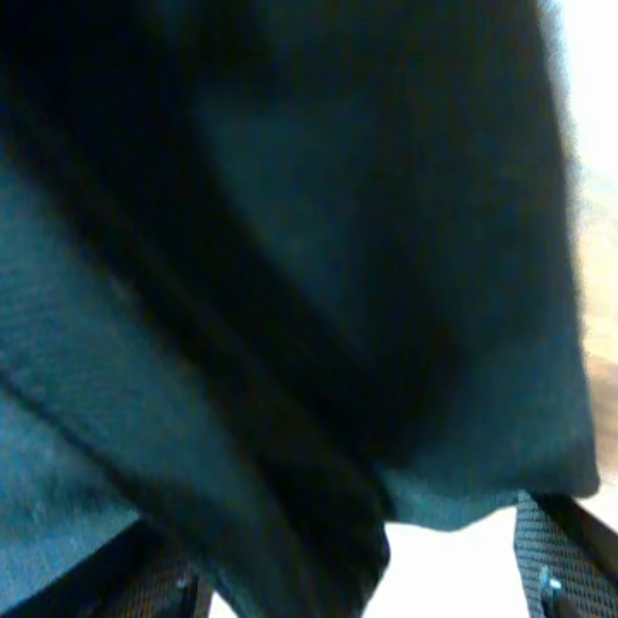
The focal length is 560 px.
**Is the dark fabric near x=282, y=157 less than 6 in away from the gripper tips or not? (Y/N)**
Y

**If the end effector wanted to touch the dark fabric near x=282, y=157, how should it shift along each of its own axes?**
0.5 in to the left; 2.2 in up; 0.8 in forward

